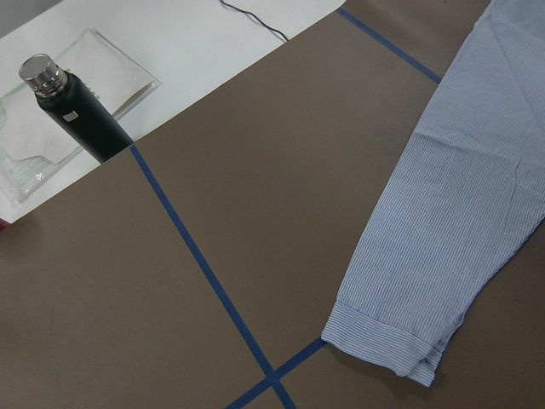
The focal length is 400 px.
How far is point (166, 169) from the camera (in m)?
0.573
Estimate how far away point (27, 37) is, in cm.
98.2
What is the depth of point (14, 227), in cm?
58.1
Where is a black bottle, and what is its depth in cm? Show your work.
Position in the image: (65, 98)
Edges: (58, 123), (89, 91)
Size in pixels = √((89 − 58)² + (123 − 91)²) = 45 px
Actual size ≈ 6.7 cm
Depth = focal length × actual size ÷ size in pixels = 400 × 6.7 ÷ 45 = 59.6 cm
